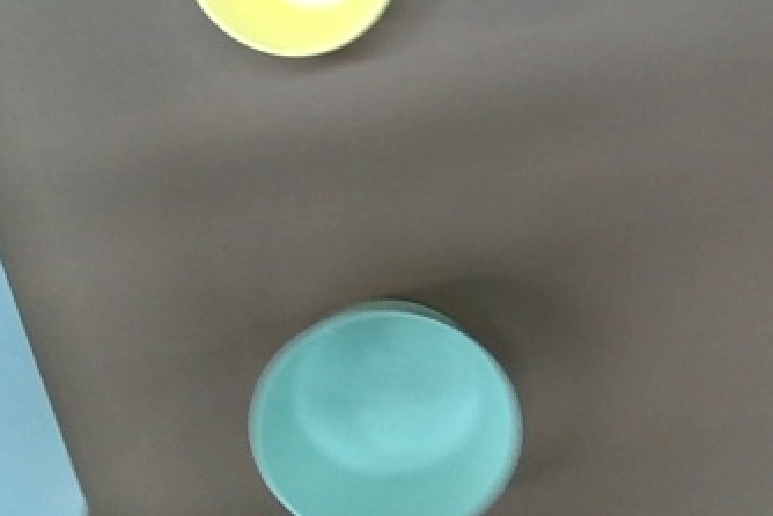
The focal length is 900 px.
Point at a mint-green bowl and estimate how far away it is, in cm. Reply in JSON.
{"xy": [387, 429], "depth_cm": 45.4}
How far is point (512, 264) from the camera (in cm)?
43.3
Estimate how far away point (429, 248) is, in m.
0.429
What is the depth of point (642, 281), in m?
0.438
